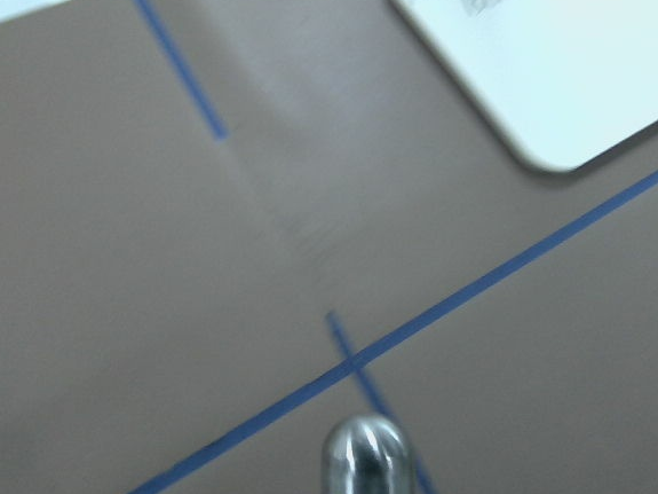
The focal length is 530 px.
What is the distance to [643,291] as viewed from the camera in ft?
1.261

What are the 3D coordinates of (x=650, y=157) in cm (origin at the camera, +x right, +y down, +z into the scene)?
(26.0, -7.2, 43.0)

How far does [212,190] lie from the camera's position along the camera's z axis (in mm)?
383

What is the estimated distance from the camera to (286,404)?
13.08 inches

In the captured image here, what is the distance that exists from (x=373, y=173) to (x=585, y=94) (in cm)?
19.9

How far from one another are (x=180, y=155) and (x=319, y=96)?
0.118 m

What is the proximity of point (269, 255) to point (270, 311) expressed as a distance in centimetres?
4.0

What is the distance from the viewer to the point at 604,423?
34.6cm

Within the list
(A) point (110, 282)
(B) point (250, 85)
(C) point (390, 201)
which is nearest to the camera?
(A) point (110, 282)

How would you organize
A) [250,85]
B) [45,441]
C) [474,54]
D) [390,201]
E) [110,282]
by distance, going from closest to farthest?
[45,441] < [110,282] < [390,201] < [250,85] < [474,54]

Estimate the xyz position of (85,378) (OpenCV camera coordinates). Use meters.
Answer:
(-0.150, 0.081, 0.328)

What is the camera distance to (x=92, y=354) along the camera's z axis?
333mm

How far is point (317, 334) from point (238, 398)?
0.064 metres

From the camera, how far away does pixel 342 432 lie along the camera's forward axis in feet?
0.497

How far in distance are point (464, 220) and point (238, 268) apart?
0.167 metres

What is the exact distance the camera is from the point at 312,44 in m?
0.441

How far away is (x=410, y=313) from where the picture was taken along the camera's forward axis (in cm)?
36.1

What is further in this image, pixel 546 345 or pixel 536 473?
pixel 546 345

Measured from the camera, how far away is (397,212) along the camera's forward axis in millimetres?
390

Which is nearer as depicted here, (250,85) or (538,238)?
(538,238)

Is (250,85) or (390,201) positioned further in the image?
(250,85)

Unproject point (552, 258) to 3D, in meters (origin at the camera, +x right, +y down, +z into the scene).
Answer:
(0.163, 0.008, 0.388)

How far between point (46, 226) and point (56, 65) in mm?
136
